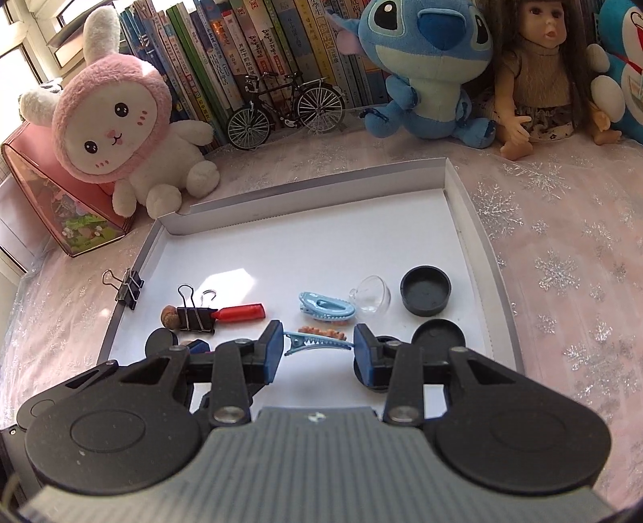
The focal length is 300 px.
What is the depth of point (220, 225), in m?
0.30
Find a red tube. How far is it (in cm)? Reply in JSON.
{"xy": [242, 313], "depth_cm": 21.4}
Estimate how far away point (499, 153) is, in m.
0.26
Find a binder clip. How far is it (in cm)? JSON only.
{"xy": [130, 285], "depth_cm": 24.4}
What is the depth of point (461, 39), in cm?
20.2
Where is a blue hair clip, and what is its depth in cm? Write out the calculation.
Location: (322, 307)
Edges: (301, 302), (354, 316)
Span in the image = sqrt((354 - 301)^2 + (316 - 302)^2) = 55 px
True span: about 3.6 cm
Depth = focal length * true span / span in the image = 300 * 3.6 / 55 = 19.6 cm
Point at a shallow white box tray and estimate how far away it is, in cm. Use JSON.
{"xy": [320, 235], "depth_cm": 25.2}
